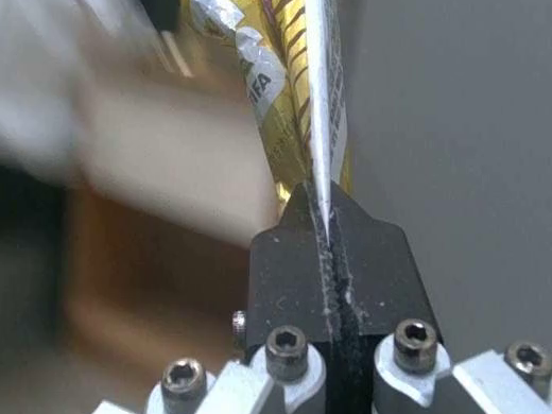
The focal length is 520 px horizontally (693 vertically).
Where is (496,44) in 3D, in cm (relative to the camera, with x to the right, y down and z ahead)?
(39.7, -22.0, 92.8)

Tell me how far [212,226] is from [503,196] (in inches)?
20.86

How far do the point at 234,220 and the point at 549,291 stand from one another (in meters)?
0.572

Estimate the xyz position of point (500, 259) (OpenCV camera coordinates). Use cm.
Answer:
(40.9, 7.3, 93.8)

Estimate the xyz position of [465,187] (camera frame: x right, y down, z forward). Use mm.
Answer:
(351, -27, 956)

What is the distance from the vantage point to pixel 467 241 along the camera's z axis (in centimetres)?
95.9

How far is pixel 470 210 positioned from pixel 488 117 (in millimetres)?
132

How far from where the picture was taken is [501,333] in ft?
3.099

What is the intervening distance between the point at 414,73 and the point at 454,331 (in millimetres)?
376

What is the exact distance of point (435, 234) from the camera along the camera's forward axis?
98.0cm

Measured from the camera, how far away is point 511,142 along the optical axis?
3.031ft

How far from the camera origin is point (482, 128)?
37.04 inches

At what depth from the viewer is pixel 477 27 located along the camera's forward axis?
0.939 metres

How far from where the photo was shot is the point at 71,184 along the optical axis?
0.783 m

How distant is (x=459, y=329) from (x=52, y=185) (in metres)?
0.734

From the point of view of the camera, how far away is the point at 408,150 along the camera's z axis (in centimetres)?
99.4

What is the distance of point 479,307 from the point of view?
0.955 meters
